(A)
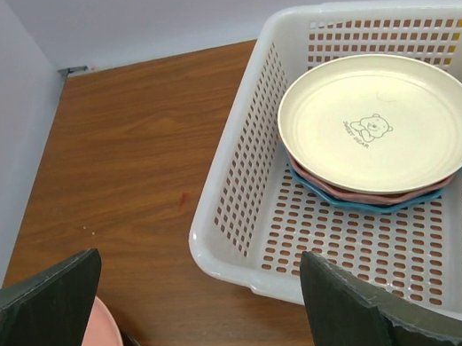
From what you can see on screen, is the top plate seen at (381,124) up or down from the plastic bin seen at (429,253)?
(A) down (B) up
(B) up
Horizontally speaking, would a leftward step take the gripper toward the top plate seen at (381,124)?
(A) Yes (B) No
(B) No
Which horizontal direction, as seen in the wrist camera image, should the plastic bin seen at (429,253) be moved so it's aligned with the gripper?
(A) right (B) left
(B) left
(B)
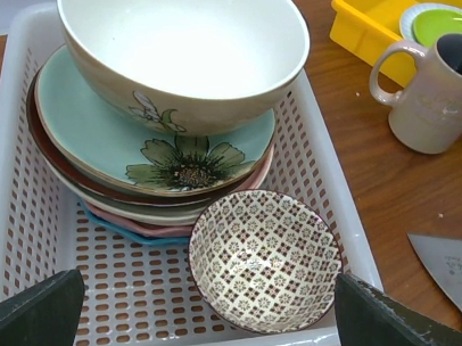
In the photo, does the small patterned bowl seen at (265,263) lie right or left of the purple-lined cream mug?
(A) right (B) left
(B) left
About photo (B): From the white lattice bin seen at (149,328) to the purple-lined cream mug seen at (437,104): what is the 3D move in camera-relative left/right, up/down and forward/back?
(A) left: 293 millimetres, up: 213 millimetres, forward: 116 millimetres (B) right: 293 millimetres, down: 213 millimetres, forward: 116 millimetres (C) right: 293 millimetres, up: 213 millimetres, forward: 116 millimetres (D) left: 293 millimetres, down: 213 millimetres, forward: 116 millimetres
(C) right: 293 millimetres, up: 213 millimetres, forward: 116 millimetres
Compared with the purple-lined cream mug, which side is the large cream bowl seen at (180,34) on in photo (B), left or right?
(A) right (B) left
(B) left
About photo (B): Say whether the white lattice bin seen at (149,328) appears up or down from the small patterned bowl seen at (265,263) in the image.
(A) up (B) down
(B) down
